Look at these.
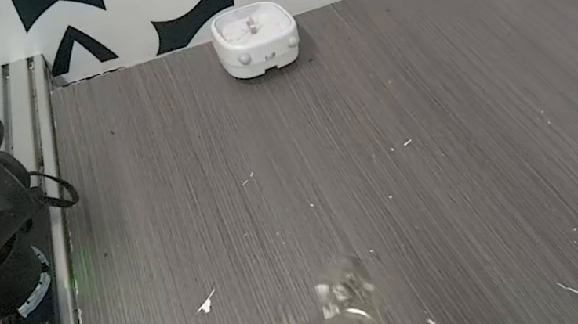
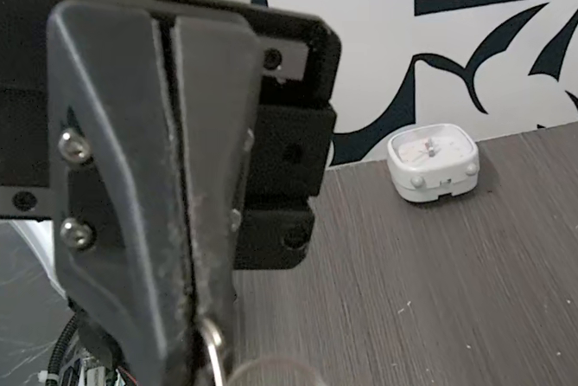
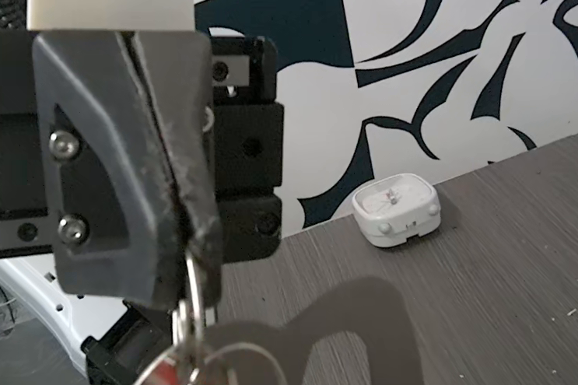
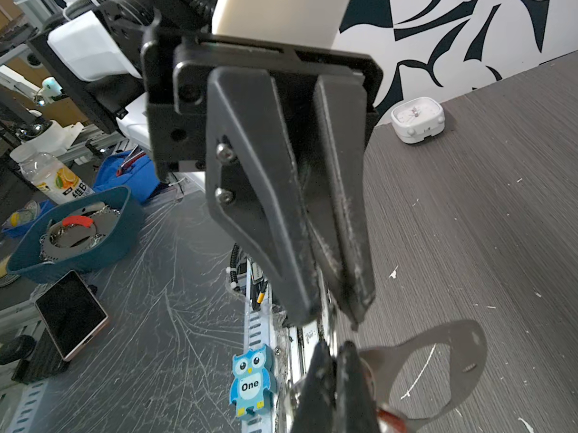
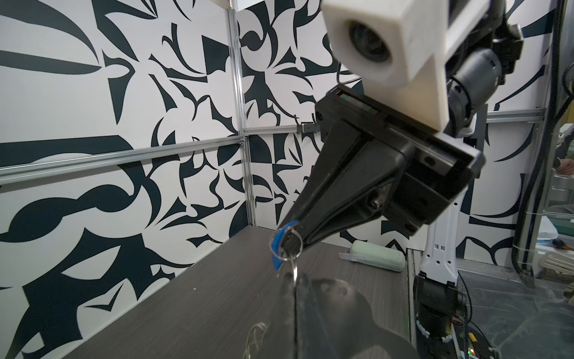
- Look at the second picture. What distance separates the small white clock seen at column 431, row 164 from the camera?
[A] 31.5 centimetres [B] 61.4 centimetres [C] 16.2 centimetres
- [B] 61.4 centimetres
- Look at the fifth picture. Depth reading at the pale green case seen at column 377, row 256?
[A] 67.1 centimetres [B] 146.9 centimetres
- [A] 67.1 centimetres
